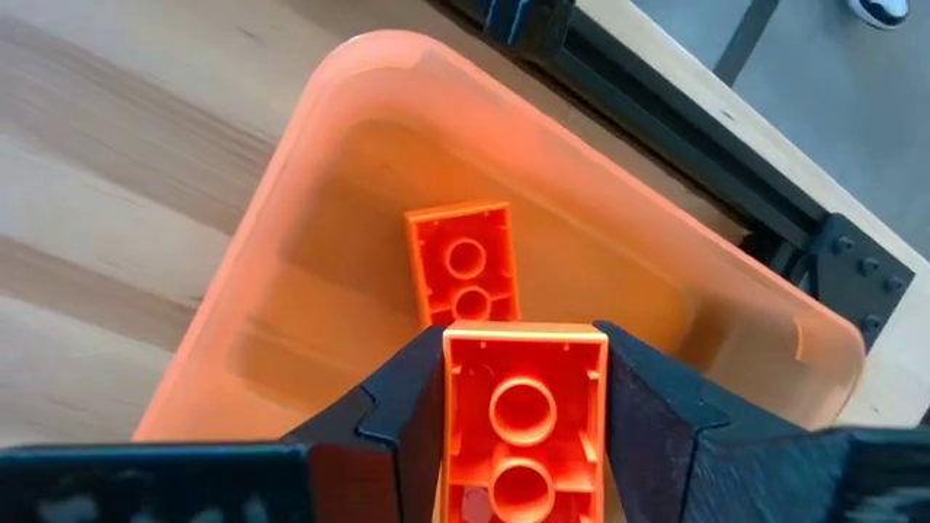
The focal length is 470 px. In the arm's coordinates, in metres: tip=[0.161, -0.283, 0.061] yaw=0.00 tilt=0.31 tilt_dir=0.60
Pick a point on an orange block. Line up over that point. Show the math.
Orange block: pixel (457, 233)
Going straight down, the gripper lands at: (519, 341)
Error right in the picture ≈ -0.004 m
Error up in the picture ≈ 0.019 m
Picture right, in the arm's axes = (cos(yaw), sin(yaw)) = (cos(0.00), sin(0.00)) = (1.000, 0.000)
Picture up, in the arm's axes = (-sin(yaw), cos(yaw)) = (0.000, 1.000)
Move = error right * picture right + error up * picture up = -0.004 * (1.000, 0.000) + 0.019 * (0.000, 1.000) = (-0.004, 0.019) m
Goal = tip + move = (0.161, -0.283) + (-0.004, 0.019) = (0.157, -0.264) m
Distance to move = sqrt((-0.004)^2 + 0.019^2) = 0.019 m
Lined up already (within 0.02 m)? 0.019 < 0.02, so yes
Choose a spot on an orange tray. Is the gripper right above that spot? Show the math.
Orange tray: pixel (414, 137)
Going straight down, the gripper lands at: (519, 341)
Error right in the picture ≈ -0.014 m
Error up in the picture ≈ 0.050 m
Picture right, in the arm's axes = (cos(yaw), sin(yaw)) = (cos(0.00), sin(0.00)) = (1.000, 0.000)
Picture up, in the arm's axes = (-sin(yaw), cos(yaw)) = (0.000, 1.000)
Move = error right * picture right + error up * picture up = -0.014 * (1.000, 0.000) + 0.050 * (0.000, 1.000) = (-0.014, 0.050) m
Goal = tip + move = (0.161, -0.283) + (-0.014, 0.050) = (0.147, -0.233) m
Distance to move = sqrt((-0.014)^2 + 0.050^2) = 0.052 m
Lined up (within 0.02 m)? 0.052 >= 0.02, so no
